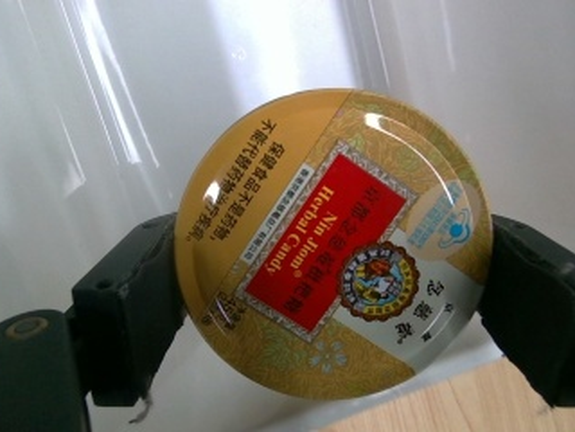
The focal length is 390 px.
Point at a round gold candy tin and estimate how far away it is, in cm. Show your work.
Location: (335, 229)
Opposite edges: (176, 244), (489, 244)
Apparent span = 489 - 176 = 313 px
True span ~ 6.6 cm
Distance = focal length * true span / apparent span = 390 * 6.6 / 313 = 8.2 cm
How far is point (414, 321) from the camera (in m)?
0.084
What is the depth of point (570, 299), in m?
0.066
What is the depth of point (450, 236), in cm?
8.1
